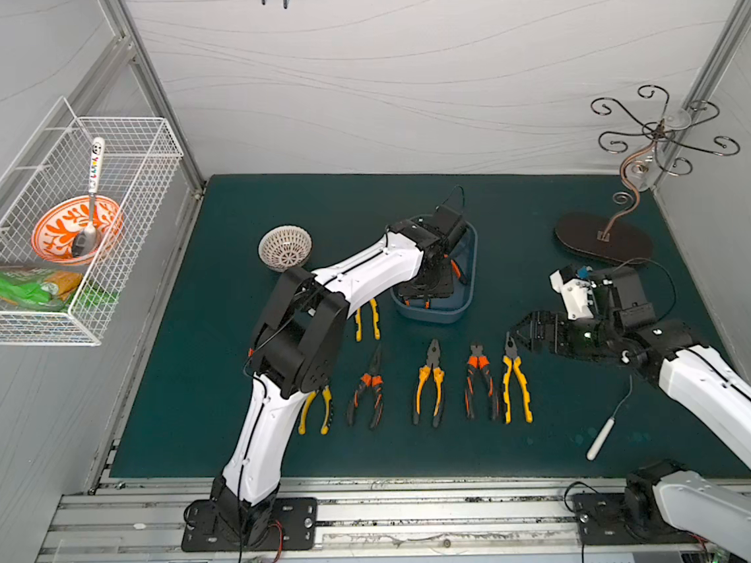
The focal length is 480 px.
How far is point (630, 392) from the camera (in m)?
0.870
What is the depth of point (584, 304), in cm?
76.4
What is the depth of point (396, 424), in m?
0.846
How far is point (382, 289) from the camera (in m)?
0.650
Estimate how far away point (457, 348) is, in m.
0.936
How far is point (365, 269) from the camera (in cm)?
62.6
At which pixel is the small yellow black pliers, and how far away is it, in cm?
(511, 361), 91.4 cm
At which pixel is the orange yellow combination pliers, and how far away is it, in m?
(433, 365), 0.908 m
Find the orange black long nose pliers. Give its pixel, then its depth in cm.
(367, 381), 88.9 cm
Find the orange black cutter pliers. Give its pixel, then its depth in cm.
(478, 362), 91.3 cm
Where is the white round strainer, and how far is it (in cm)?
(286, 248), 108.2 cm
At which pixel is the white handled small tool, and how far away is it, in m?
(610, 423), 0.840 m
